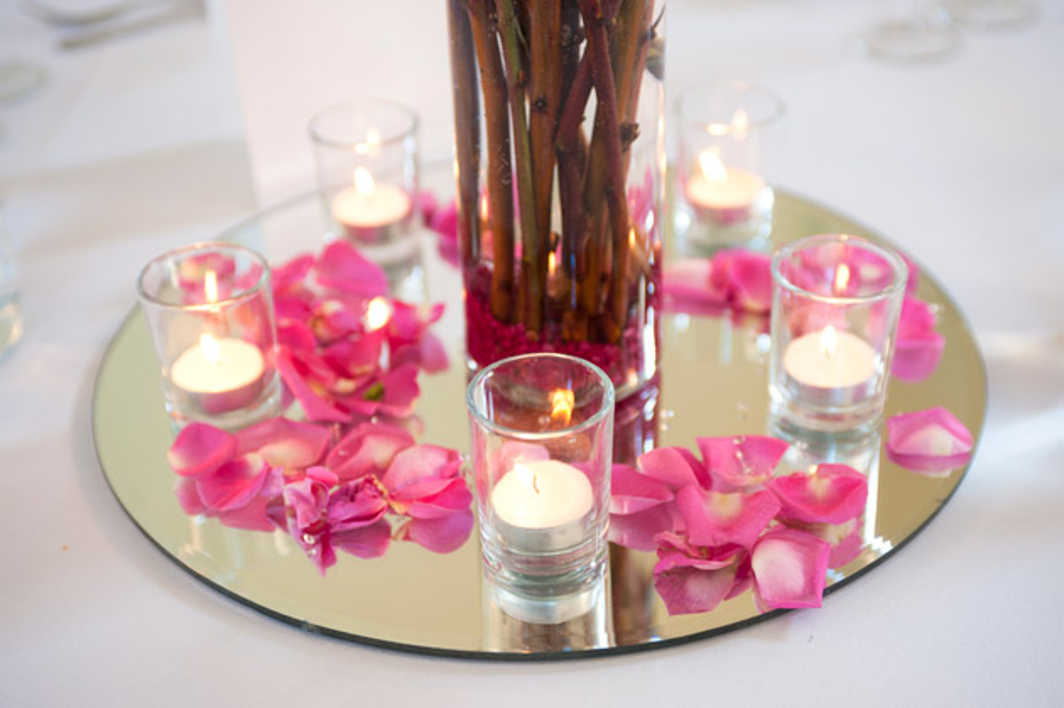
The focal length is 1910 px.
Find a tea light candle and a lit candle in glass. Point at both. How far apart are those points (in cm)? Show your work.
Tea light candle: at (542, 506), depth: about 69.1 cm
Lit candle in glass: at (369, 206), depth: about 92.6 cm
Gap in the image plane: about 15.1 cm
Depth gap = 92.6 - 69.1 = 23.5 cm
Straight-line distance = sqrt(gap in the image plane^2 + depth gap^2) = sqrt(15.1^2 + 23.5^2) = 27.9 cm
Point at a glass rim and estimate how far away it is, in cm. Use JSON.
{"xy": [542, 435], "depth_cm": 66.4}
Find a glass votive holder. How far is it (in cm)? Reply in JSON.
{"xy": [541, 482], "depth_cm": 69.4}
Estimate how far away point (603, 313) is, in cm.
77.1
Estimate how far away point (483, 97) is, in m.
0.735
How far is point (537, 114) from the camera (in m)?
0.723
